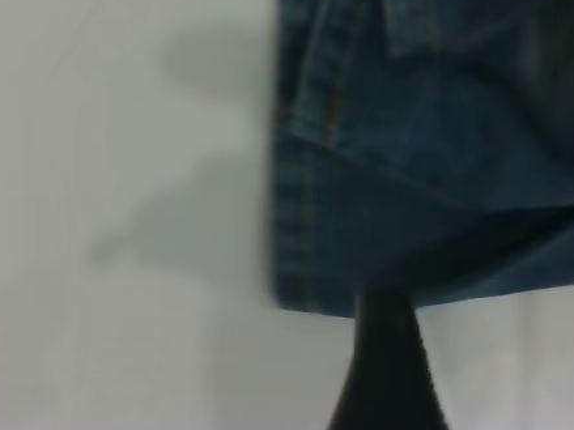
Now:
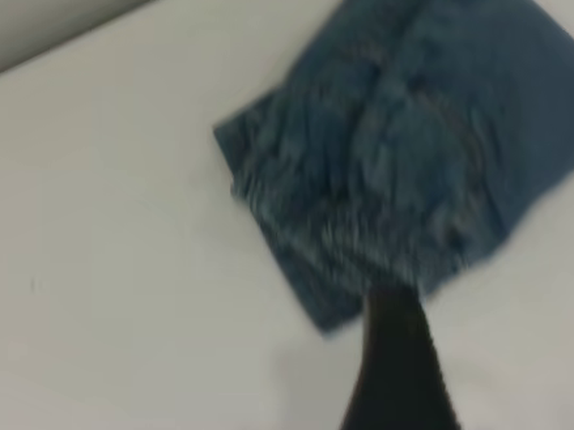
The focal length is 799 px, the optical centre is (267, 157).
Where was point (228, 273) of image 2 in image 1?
[170, 195]
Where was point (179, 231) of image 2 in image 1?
[95, 103]
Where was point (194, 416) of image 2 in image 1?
[77, 426]
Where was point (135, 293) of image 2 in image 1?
[3, 197]
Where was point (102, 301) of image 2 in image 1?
out of view
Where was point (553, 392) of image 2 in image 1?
out of view
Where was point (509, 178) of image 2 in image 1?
out of view
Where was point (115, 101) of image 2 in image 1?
out of view
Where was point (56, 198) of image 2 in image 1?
out of view
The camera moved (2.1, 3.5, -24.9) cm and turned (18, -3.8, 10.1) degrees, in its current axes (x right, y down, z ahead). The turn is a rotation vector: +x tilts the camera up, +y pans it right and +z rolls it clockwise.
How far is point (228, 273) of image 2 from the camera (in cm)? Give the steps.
Match in image 1: (170, 195)
Lens distortion: small
Without the rotation = (170, 195) rotated by (-18, 3.8, -10.1) degrees = (251, 470)
Disparity in y = 470 - 273 = 197 px
Pixels from centre = 470 - 157 = 313 px
Depth = (focal length × move down - pixels from centre × move ahead) / disparity = (799 × 3.5 - 313 × (-24.9)) / 197 = (2796.5 - (-7793.7)) / 197 = 10590.2 / 197 = 53.8 cm
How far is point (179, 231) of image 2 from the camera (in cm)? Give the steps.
Match in image 1: (95, 103)
Lens distortion: small
Without the rotation = (95, 103) rotated by (-18, 3.8, -10.1) degrees = (161, 384)
Disparity in y = 384 - 231 = 153 px
Pixels from centre = 384 - 157 = 227 px
Depth = (focal length × move down - pixels from centre × move ahead) / disparity = (799 × 3.5 - 227 × (-24.9)) / 153 = (2796.5 - (-5652.3)) / 153 = 8448.8 / 153 = 55.2 cm
